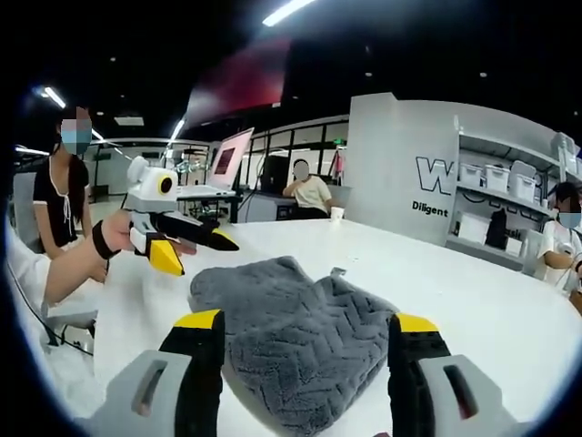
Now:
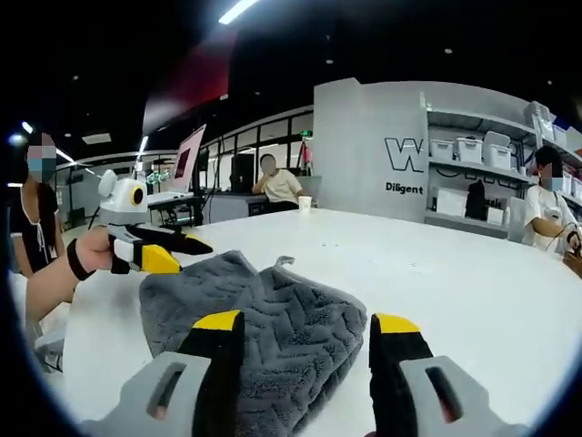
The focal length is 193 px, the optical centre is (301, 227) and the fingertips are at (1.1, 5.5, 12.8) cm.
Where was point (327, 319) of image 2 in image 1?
[376, 322]
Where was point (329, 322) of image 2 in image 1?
[377, 325]
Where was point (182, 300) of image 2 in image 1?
[244, 297]
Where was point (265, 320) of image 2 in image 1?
[329, 320]
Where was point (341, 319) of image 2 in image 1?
[385, 322]
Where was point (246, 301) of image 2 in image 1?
[313, 303]
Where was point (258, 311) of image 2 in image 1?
[323, 312]
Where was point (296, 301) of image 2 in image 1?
[352, 307]
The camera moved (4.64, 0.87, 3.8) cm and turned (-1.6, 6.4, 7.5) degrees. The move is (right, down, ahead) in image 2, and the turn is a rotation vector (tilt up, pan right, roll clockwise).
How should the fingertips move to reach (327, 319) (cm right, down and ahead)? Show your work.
Match in image 1: (376, 322)
Lens distortion: too large to triangulate
Estimated depth: about 13.6 cm
Right of the camera: about 2.0 cm
Down from the camera: about 7.1 cm
Offset = (right, down, depth) - fingertips = (2.0, 7.1, 13.6) - (1.1, 5.5, 12.8) = (0.9, 1.6, 0.8) cm
Between the fingers? maybe
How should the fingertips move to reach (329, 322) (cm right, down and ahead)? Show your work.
Match in image 1: (377, 325)
Lens distortion: too large to triangulate
Estimated depth: about 13.4 cm
Right of the camera: about 2.2 cm
Down from the camera: about 7.3 cm
Offset = (right, down, depth) - fingertips = (2.2, 7.3, 13.4) - (1.1, 5.5, 12.8) = (1.1, 1.8, 0.6) cm
Between the fingers? maybe
